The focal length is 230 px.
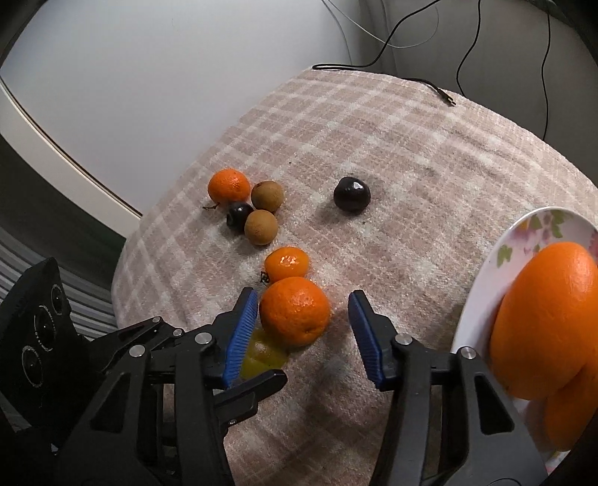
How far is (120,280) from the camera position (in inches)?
8.75

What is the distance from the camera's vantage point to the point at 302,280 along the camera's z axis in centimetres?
12.1

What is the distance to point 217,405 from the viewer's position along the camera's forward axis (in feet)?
0.277

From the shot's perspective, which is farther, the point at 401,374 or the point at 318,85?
the point at 318,85

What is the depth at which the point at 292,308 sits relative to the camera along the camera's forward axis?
0.108 meters

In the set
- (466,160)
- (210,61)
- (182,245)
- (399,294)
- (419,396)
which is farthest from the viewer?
(210,61)

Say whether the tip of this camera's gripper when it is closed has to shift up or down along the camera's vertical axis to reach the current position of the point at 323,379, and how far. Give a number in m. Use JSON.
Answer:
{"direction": "down", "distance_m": 0.045}

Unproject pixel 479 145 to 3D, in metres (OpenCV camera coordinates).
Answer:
(0.158, -0.080, 0.146)

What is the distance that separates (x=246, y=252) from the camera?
17.2 cm

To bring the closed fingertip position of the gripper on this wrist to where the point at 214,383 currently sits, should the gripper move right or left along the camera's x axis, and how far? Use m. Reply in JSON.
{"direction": "left", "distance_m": 0.030}

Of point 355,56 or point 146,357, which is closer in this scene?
point 146,357

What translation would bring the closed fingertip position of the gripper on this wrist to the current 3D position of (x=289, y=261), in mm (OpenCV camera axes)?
(-8, -22, 9)

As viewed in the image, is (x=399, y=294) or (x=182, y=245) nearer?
(x=399, y=294)

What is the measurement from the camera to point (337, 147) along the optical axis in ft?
0.641

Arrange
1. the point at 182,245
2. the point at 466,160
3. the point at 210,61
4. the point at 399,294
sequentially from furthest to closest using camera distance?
1. the point at 210,61
2. the point at 182,245
3. the point at 466,160
4. the point at 399,294

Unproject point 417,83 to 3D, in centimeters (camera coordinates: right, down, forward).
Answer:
(14.2, -18.6, 20.8)

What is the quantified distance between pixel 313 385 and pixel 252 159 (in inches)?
8.21

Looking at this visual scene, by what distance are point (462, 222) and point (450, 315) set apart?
0.205 ft

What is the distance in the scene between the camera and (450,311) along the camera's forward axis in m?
0.108

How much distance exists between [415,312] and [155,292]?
21.9 centimetres

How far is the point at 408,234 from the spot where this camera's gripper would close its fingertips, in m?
0.079

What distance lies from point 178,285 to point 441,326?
0.661 feet

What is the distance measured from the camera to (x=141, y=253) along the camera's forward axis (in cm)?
22.3

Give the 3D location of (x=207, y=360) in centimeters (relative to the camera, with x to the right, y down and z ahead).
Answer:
(-3.2, 4.3, 6.7)

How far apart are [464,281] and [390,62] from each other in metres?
0.551

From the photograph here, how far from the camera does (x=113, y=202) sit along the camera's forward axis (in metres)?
0.234

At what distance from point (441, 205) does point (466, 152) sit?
2.58 inches
